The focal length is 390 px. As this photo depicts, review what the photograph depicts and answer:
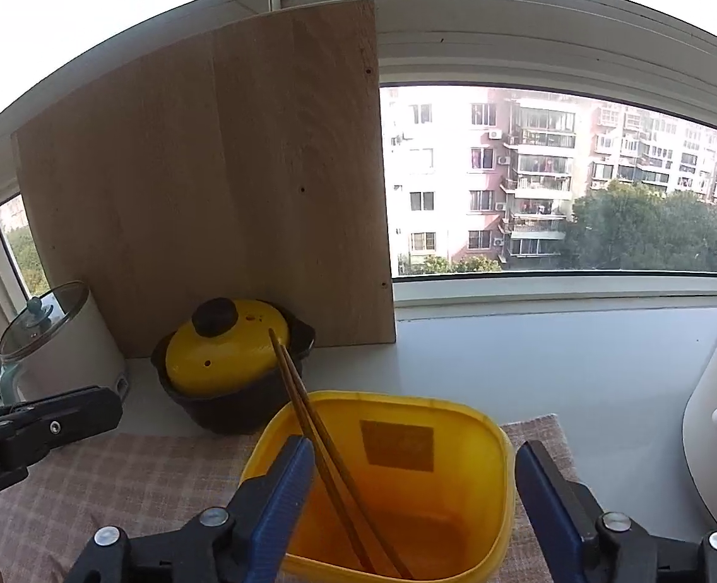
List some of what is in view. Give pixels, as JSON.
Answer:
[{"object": "yellow tub", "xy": [445, 570]}]

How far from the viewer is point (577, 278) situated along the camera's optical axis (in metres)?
0.54

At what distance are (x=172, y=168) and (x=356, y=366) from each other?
0.33 metres

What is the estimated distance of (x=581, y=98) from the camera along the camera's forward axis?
16.18 inches

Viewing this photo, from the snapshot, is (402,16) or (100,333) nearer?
(402,16)

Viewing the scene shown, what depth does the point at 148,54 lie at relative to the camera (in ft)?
1.11

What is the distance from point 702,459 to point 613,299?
13.79 inches

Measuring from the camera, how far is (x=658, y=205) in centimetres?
47.1

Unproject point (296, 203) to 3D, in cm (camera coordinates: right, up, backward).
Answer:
(-7.0, 9.7, -41.9)

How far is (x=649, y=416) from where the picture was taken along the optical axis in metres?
0.33

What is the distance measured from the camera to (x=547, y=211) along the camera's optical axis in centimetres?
50.5

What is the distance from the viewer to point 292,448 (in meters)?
0.11

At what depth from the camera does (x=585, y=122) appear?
1.406 feet

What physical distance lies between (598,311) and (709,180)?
0.32 m

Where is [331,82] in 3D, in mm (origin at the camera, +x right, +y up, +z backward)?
(-33, 213, -356)

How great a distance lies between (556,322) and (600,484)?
10.33 inches

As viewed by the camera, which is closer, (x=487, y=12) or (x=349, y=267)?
(x=487, y=12)

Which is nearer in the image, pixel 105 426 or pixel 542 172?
pixel 105 426
